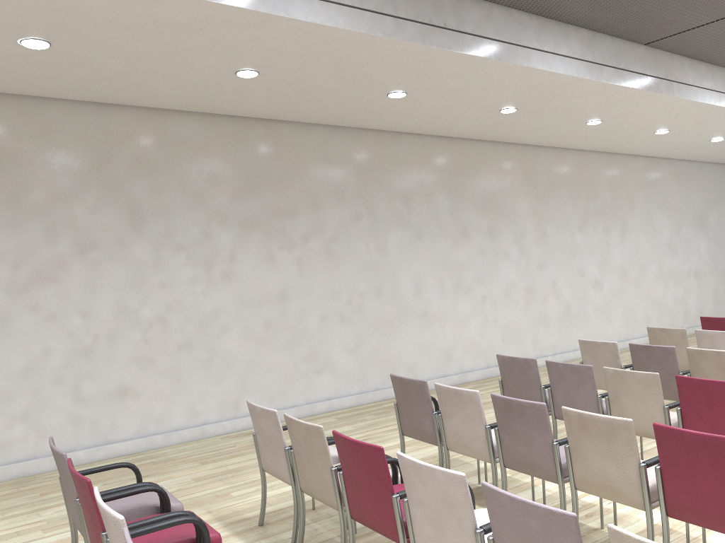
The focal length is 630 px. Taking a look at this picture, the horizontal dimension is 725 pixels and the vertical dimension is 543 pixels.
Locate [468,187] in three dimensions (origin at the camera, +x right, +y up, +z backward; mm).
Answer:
(1538, 1238, -9125)

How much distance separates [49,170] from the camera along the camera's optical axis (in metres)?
5.95

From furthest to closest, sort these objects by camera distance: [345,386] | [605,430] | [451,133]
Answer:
1. [451,133]
2. [345,386]
3. [605,430]

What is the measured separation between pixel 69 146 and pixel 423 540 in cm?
505

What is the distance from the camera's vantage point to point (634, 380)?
181 inches

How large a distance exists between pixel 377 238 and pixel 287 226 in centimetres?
131

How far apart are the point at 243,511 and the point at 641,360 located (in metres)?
3.83

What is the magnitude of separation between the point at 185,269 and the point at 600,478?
467 centimetres

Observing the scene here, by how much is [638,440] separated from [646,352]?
0.82m

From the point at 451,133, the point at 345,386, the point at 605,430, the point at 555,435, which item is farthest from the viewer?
the point at 451,133

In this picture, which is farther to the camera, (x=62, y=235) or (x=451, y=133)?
(x=451, y=133)

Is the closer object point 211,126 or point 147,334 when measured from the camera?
point 147,334

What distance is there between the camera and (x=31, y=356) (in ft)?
19.1

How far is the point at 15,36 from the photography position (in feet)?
14.4

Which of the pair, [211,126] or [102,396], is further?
[211,126]

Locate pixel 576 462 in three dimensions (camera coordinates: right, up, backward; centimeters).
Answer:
(124, -111, -365)

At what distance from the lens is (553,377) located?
523 centimetres

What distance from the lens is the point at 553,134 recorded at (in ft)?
29.9

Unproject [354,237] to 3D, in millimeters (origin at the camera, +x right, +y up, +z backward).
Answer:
(-103, 442, -7952)

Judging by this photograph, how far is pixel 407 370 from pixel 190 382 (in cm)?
299

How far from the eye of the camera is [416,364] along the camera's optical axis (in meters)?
8.50

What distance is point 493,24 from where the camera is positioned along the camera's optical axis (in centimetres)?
550

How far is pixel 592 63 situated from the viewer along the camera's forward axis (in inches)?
249
